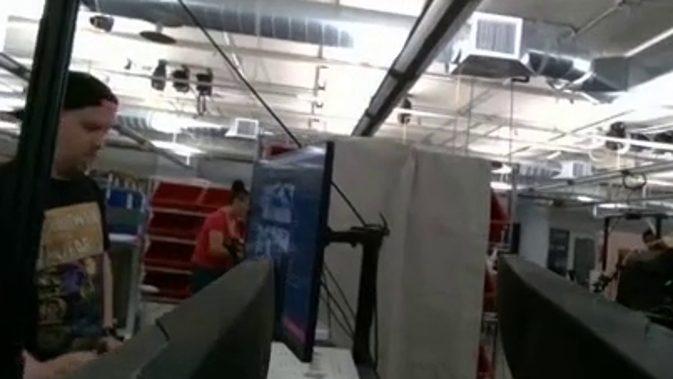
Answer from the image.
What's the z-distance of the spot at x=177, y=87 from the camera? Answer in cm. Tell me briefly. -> Along the camera's viewing axis, the spot at x=177, y=87 is 492.7cm out.
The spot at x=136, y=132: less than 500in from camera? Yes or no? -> Yes.
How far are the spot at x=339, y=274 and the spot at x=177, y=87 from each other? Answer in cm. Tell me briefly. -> The actual distance between the spot at x=339, y=274 and the spot at x=177, y=87 is close to 379.5cm.
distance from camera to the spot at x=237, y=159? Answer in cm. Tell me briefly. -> The z-distance from the camera to the spot at x=237, y=159 is 526.4cm.
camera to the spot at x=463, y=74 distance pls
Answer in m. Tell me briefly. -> From the lens, the spot at x=463, y=74 is about 3.756m away.
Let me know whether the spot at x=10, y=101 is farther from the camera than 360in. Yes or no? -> No.
